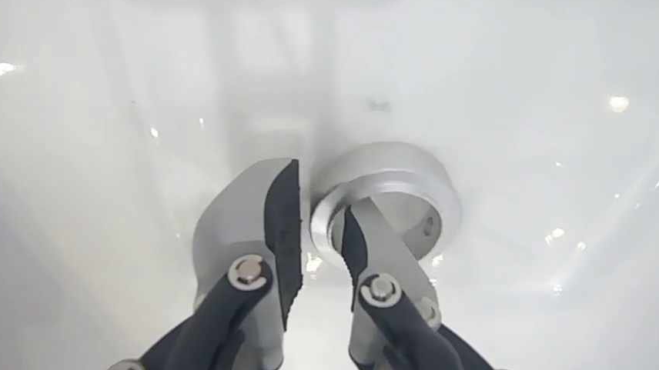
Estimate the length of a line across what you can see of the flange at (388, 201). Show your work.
Actual span ≈ 4.6 cm
Opposite edges: (311, 207), (457, 196)
Span in pixels = √((457 − 311)² + (207 − 196)²) = 146 px
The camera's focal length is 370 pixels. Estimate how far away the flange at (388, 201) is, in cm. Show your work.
Distance = focal length × actual span ÷ span in pixels = 370 × 4.6 ÷ 146 = 11.7 cm
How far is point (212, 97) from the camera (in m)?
0.101
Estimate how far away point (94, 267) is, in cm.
14.5
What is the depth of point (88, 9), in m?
0.086
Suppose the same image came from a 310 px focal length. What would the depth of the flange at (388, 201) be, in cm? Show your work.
Distance = focal length × actual span ÷ span in pixels = 310 × 4.6 ÷ 146 = 9.8 cm
